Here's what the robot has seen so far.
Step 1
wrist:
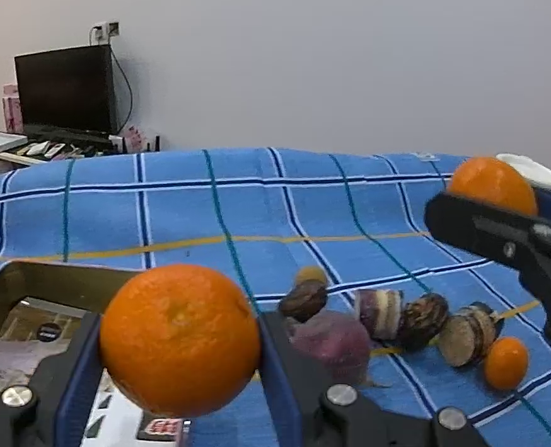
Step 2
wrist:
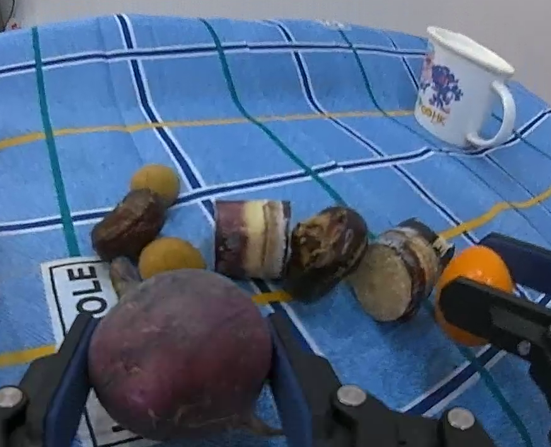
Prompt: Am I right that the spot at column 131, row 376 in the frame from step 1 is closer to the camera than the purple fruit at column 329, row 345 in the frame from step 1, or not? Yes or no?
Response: yes

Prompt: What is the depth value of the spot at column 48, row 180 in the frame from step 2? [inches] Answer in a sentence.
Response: The range from the camera to the spot at column 48, row 180 in the frame from step 2 is 7.9in.

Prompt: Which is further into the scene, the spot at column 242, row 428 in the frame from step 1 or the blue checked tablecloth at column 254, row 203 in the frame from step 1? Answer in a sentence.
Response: Given the spot at column 242, row 428 in the frame from step 1 and the blue checked tablecloth at column 254, row 203 in the frame from step 1, the farther one from the lens is the blue checked tablecloth at column 254, row 203 in the frame from step 1.

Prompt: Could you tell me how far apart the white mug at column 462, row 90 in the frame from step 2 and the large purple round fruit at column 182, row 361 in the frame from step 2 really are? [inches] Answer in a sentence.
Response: Measured point to point, the white mug at column 462, row 90 in the frame from step 2 and the large purple round fruit at column 182, row 361 in the frame from step 2 are 13.6in apart.

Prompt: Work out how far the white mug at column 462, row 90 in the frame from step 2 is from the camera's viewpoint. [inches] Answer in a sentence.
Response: The z-distance from the camera to the white mug at column 462, row 90 in the frame from step 2 is 12.4in.

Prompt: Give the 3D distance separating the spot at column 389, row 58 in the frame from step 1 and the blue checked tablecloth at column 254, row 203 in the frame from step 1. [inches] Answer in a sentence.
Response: The blue checked tablecloth at column 254, row 203 in the frame from step 1 lies at a distance from the spot at column 389, row 58 in the frame from step 1 of about 43.3in.

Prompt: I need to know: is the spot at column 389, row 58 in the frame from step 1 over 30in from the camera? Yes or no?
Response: yes

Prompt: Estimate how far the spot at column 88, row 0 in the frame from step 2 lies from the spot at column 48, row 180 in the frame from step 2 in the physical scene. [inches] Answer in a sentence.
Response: The actual distance between the spot at column 48, row 180 in the frame from step 2 and the spot at column 88, row 0 in the frame from step 2 is close to 54.7in.

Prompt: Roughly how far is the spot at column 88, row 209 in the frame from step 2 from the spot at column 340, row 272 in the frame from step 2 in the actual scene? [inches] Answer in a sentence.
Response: The distance separating the spot at column 88, row 209 in the frame from step 2 and the spot at column 340, row 272 in the frame from step 2 is roughly 5.3in.

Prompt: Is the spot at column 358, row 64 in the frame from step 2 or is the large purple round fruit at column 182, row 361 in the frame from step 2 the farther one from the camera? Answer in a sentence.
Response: Of the spot at column 358, row 64 in the frame from step 2 and the large purple round fruit at column 182, row 361 in the frame from step 2, the one with the larger depth is the spot at column 358, row 64 in the frame from step 2.

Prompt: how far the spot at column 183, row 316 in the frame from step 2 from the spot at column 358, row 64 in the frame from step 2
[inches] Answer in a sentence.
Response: The segment joining the spot at column 183, row 316 in the frame from step 2 and the spot at column 358, row 64 in the frame from step 2 has a length of 14.3in.

